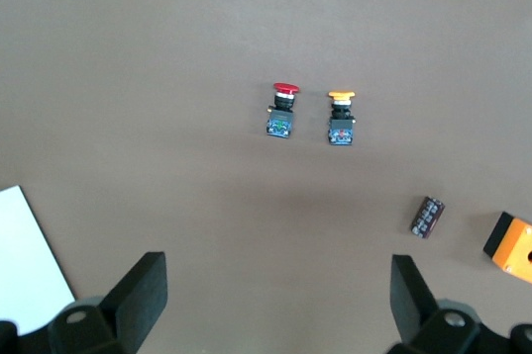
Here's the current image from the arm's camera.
How far forward along the gripper's axis does the red-capped button sit relative to the gripper's fingertips? Give it in centimetres. Reply in plain English. -> The red-capped button is 40.2 centimeters ahead.
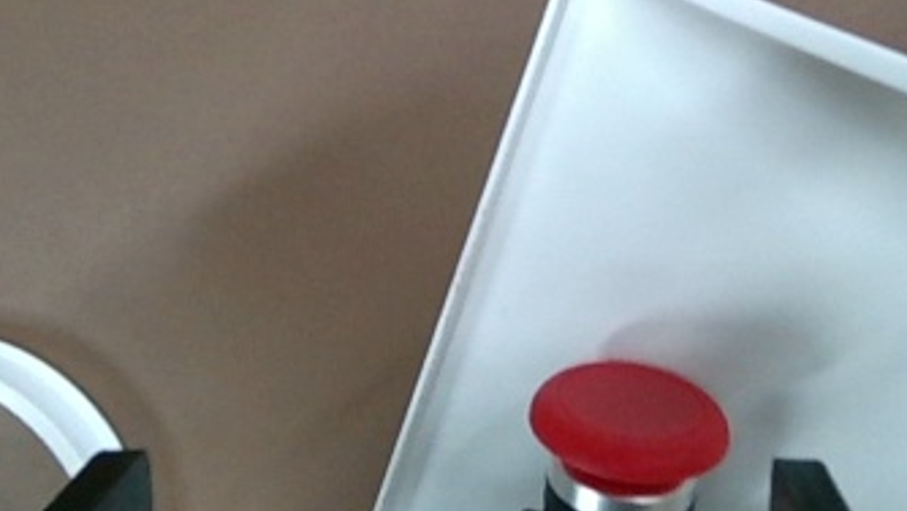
How far forward along the gripper's axis does the red-capped button sit relative to the gripper's fingertips? Give it in centimetres. Reply in plain English. -> The red-capped button is 3.0 centimeters ahead.
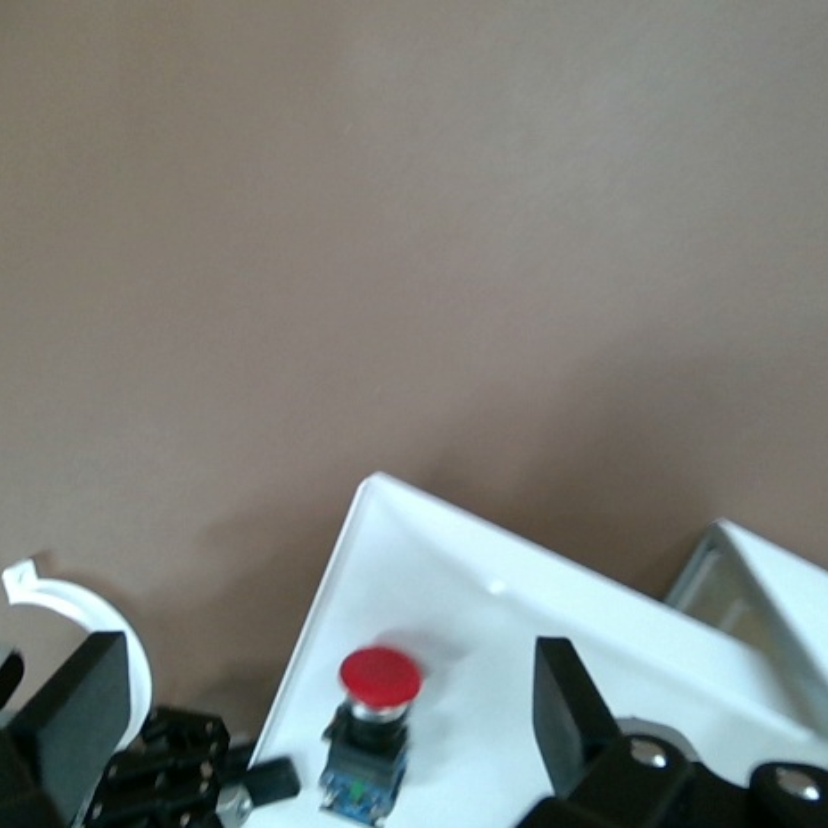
How far forward along the gripper's axis does the red-capped button sit relative to the gripper's fingertips? Give it in centimetres. Reply in plain English. -> The red-capped button is 13.5 centimeters ahead.
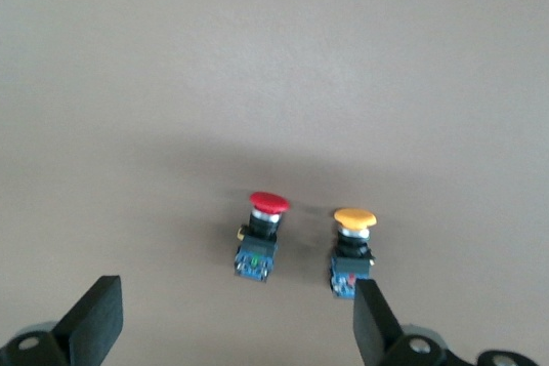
How far forward along the gripper's axis does the red-capped button at x=268, y=203 sit relative to the gripper's fingertips? Give it in centimetres. Reply in plain English. -> The red-capped button at x=268, y=203 is 20.0 centimeters ahead.
